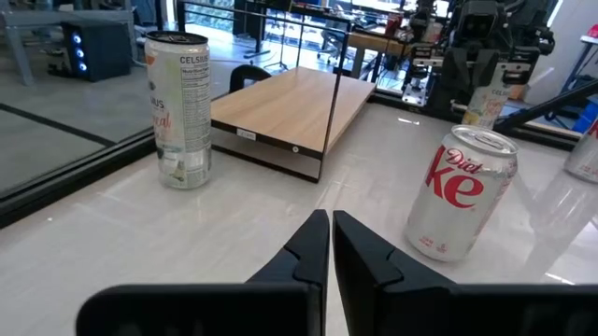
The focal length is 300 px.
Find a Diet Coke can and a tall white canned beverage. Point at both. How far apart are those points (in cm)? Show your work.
Diet Coke can: at (472, 171), depth ≈ 25.0 cm
Tall white canned beverage: at (177, 50), depth ≈ 26.4 cm
Difference across the image ≈ 27.1 cm
Depth difference = 26.4 − 25.0 = 1.4 cm
Straight-line distance = √(difference across the image² + depth difference²) = √(27.1² + 1.4²) = 27.1 cm
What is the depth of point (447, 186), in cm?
26.6
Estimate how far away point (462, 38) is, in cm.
51.1
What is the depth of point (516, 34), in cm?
52.3
